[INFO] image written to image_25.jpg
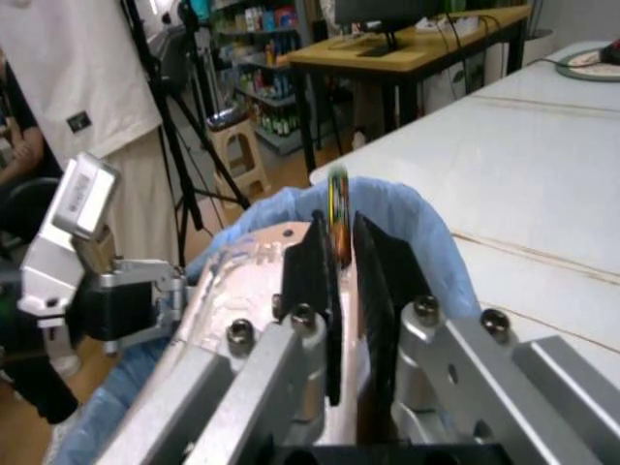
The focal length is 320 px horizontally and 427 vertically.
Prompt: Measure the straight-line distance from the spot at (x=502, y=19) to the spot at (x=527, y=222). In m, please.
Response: My estimate is 1.35 m.

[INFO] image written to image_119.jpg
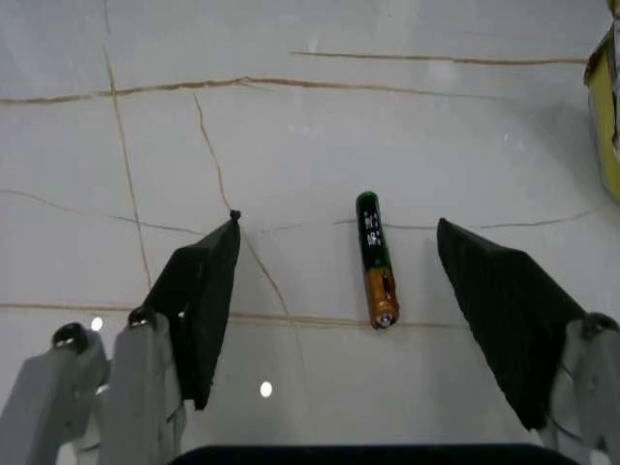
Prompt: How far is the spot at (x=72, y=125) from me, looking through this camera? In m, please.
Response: Estimated at 0.17 m.

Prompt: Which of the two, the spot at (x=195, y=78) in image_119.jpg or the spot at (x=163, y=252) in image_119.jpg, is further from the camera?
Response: Probably the spot at (x=195, y=78) in image_119.jpg.

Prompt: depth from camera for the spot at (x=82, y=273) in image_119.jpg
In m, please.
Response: The spot at (x=82, y=273) in image_119.jpg sits about 0.12 m away.

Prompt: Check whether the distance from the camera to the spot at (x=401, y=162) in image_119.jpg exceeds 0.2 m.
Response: no

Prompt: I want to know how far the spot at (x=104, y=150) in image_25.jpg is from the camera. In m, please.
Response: Close to 0.76 m.

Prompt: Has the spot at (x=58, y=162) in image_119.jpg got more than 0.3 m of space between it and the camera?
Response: no

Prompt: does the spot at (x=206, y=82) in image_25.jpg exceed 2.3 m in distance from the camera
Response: yes

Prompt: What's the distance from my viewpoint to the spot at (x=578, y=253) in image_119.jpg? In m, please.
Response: About 0.12 m.

